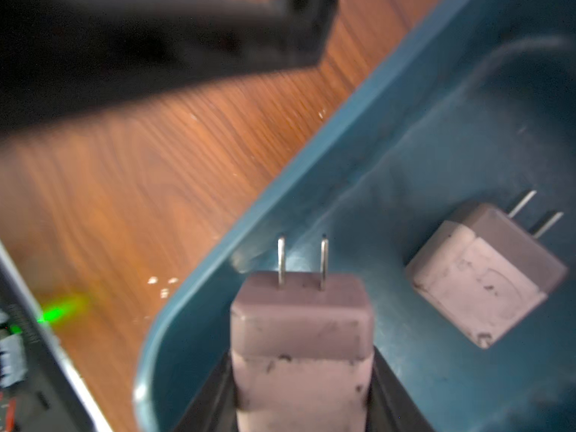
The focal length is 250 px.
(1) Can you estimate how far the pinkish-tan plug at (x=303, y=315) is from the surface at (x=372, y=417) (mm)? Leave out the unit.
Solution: 37
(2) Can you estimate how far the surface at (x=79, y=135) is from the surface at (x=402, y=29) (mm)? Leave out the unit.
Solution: 212
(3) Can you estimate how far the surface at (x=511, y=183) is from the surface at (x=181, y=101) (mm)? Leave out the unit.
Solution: 183
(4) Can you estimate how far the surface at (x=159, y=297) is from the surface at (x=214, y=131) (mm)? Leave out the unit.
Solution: 110
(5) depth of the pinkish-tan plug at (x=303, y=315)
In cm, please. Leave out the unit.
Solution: 6.8
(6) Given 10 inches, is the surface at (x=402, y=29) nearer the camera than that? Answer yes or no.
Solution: yes
